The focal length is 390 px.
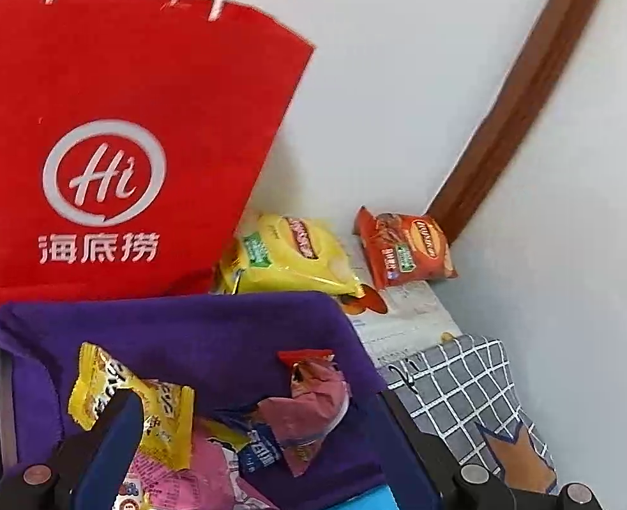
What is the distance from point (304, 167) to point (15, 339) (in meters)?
0.379

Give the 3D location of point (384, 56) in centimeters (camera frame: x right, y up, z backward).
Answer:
(9.2, 24.0, -42.9)

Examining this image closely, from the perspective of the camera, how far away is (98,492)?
64mm

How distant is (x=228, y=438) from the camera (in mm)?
254

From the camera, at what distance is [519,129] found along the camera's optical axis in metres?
0.579

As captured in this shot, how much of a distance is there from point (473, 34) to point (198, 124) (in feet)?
1.455

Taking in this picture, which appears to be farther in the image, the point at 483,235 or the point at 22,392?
the point at 483,235

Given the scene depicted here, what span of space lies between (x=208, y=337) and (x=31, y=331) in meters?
0.163

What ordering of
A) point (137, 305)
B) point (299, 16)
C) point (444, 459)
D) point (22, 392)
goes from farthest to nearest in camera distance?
1. point (299, 16)
2. point (137, 305)
3. point (22, 392)
4. point (444, 459)

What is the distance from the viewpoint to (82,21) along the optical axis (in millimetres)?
152

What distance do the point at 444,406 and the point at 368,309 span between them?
15.7 centimetres

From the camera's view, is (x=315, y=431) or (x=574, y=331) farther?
(x=574, y=331)

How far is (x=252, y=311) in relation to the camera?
37.9 centimetres

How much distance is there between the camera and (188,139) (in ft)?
0.788

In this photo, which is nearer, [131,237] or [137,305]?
[131,237]

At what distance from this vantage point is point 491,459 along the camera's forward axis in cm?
39.7

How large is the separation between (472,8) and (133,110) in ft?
1.535

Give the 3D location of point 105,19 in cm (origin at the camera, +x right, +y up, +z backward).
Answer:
(-10.2, 12.8, -15.9)

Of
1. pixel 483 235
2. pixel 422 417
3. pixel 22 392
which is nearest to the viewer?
pixel 22 392

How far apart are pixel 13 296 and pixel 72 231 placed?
0.272 feet

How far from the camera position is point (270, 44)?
215 millimetres

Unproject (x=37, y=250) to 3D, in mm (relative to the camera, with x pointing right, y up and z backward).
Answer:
(-200, 8, -237)

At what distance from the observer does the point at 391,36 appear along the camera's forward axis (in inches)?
16.22
